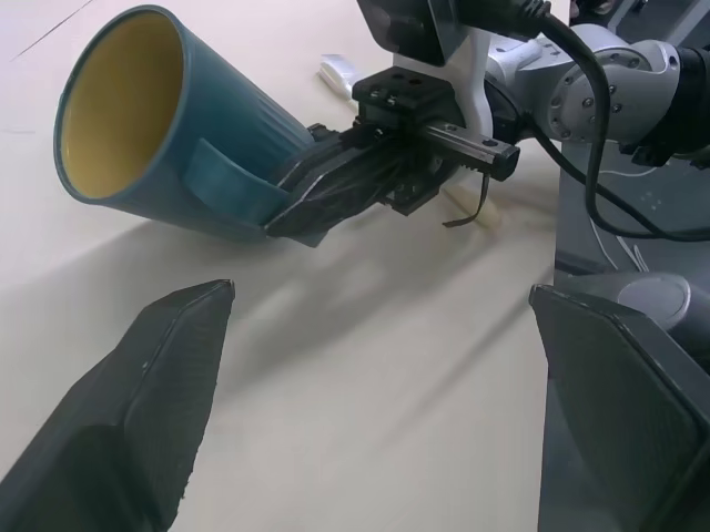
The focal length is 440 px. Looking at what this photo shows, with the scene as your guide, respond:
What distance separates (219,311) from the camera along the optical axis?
0.300 ft

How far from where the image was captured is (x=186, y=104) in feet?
0.523

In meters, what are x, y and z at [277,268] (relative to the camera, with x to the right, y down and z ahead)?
(-0.045, 0.001, 0.255)

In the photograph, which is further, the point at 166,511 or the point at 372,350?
the point at 372,350

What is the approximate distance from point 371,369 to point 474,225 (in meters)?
0.120

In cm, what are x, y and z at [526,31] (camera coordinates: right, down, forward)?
(6.3, -8.6, 15.8)

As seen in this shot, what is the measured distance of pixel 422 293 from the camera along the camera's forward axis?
0.257 m

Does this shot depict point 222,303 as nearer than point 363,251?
Yes

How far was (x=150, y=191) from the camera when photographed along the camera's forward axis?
167 millimetres

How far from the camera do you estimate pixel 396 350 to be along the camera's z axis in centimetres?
23.7

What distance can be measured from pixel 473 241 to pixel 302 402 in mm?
146

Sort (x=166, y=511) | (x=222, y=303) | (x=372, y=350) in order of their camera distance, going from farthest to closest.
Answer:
1. (x=372, y=350)
2. (x=222, y=303)
3. (x=166, y=511)

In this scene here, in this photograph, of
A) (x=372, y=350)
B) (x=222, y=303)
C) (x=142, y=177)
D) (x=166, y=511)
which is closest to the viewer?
(x=166, y=511)

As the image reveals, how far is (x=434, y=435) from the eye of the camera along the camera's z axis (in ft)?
0.710

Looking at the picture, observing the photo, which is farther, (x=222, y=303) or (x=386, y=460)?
(x=386, y=460)

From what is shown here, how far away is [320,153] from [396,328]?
10.5 cm

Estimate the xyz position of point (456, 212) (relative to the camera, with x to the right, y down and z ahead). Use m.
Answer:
(0.067, -0.037, 0.290)

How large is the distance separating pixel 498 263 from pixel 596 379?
0.670 ft

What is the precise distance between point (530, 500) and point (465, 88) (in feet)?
0.634

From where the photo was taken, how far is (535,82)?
9.20 inches

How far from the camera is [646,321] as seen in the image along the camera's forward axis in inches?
2.90

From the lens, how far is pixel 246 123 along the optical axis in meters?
0.184
